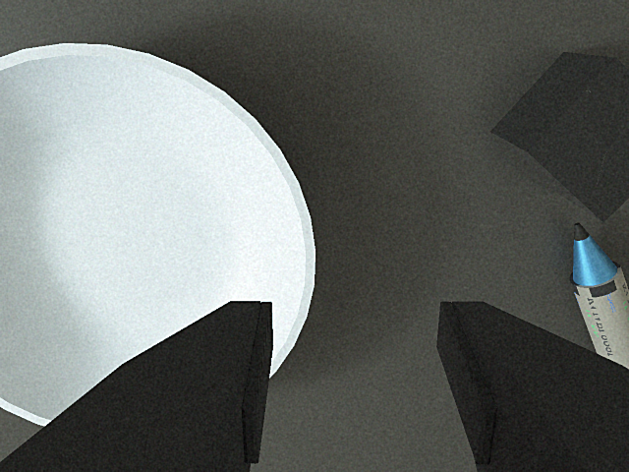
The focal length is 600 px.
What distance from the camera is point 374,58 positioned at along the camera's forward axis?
18.8 centimetres

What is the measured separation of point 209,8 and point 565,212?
136 mm

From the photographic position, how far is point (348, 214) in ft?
0.672

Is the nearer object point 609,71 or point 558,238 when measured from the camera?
point 609,71

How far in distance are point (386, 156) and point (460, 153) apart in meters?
0.025

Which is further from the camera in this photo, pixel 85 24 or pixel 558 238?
pixel 558 238

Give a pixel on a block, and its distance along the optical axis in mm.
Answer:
(576,131), 165 mm

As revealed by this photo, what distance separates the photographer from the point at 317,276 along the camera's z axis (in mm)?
212

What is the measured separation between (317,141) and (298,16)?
1.53 inches

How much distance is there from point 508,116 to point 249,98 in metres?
0.083

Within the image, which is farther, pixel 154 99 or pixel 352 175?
pixel 352 175

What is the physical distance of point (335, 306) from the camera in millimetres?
216

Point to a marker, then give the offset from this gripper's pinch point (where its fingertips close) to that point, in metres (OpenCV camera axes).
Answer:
[601, 297], offset (0.089, 0.005, 0.094)

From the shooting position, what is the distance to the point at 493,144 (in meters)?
0.199

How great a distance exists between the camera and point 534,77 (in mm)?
192

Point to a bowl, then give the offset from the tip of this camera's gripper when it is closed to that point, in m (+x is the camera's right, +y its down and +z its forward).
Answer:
(132, 217), offset (-0.068, -0.022, 0.091)

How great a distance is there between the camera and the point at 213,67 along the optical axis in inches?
7.36

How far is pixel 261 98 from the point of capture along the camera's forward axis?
0.626 ft

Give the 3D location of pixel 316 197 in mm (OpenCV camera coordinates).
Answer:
(1, -13, 202)

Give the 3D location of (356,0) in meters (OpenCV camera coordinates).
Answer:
(0.013, -0.072, 0.182)
